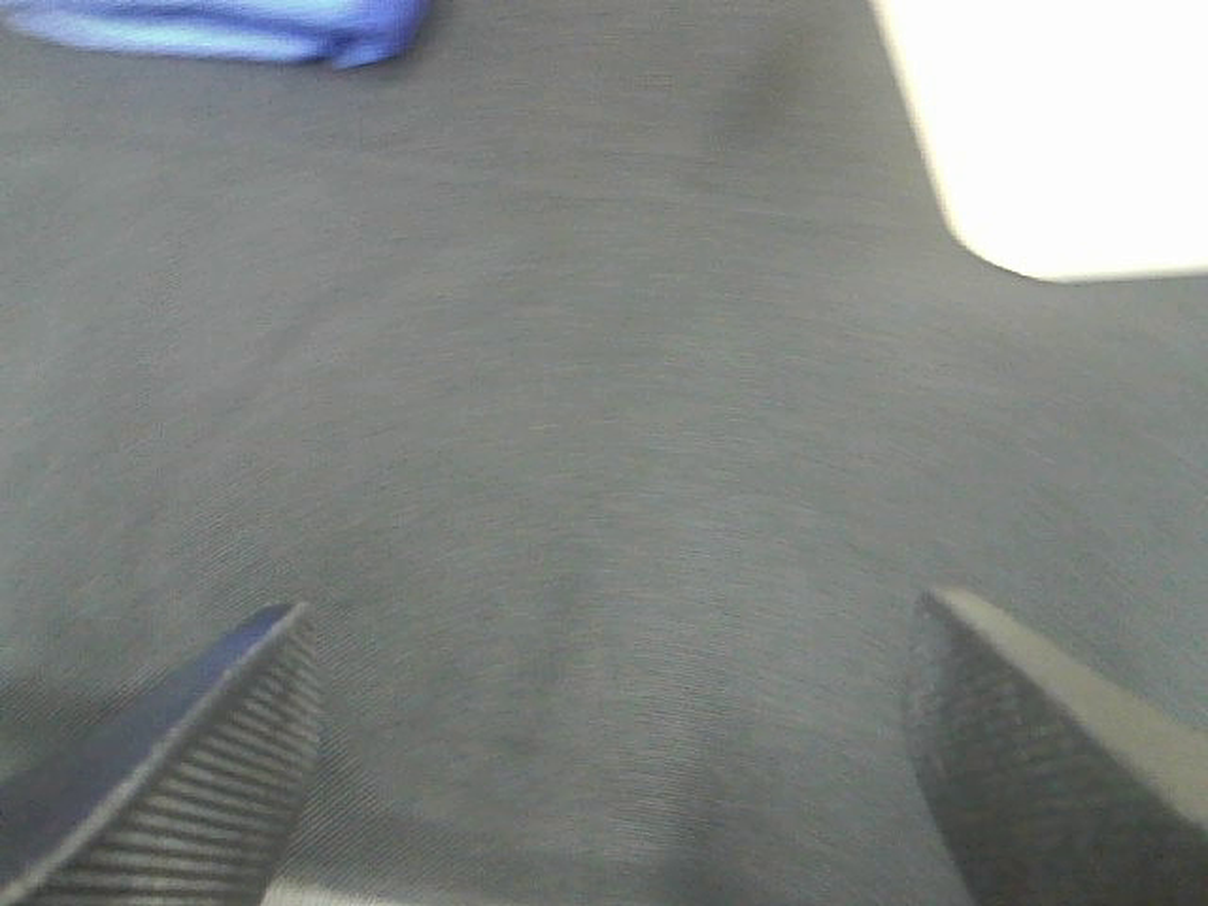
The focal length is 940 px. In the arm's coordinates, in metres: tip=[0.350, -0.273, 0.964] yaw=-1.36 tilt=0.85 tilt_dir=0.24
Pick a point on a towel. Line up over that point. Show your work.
Towel: pixel (346, 33)
Spot straight below the gripper: (609, 818)
Gap right in the picture: about -0.119 m
Gap up in the picture: about 0.337 m
Picture right, in the arm's axes = (cos(yaw), sin(yaw)) = (cos(-1.36), sin(-1.36)) = (0.209, -0.978)
Picture up, in the arm's axes = (-sin(yaw), cos(yaw)) = (0.978, 0.209)
Move = gap right * picture right + gap up * picture up = -0.119 * (0.209, -0.978) + 0.337 * (0.978, 0.209) = (0.305, 0.187) m
Goal = tip + move = (0.350, -0.273) + (0.305, 0.187) = (0.655, -0.086) m
Length of the move = sqrt(0.305^2 + 0.187^2) = 0.358 m
Lined up to begin with (within 0.02 m)? 0.358 >= 0.02, so no
